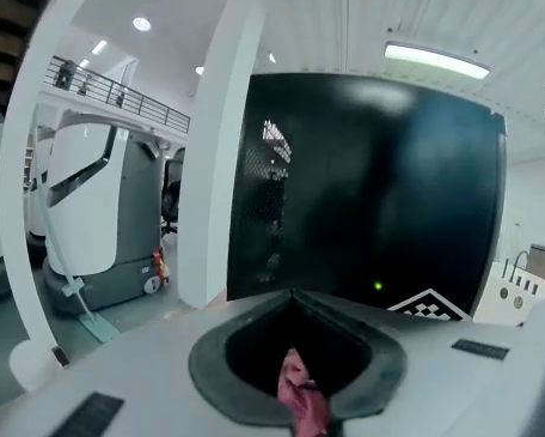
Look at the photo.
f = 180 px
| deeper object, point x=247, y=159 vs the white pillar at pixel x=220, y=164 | The white pillar at pixel x=220, y=164 |
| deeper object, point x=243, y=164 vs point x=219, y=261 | Point x=219, y=261 |
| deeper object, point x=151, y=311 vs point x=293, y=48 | Point x=293, y=48 |
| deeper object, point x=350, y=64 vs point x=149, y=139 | Point x=350, y=64 |
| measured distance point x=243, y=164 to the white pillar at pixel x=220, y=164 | 82.6cm |
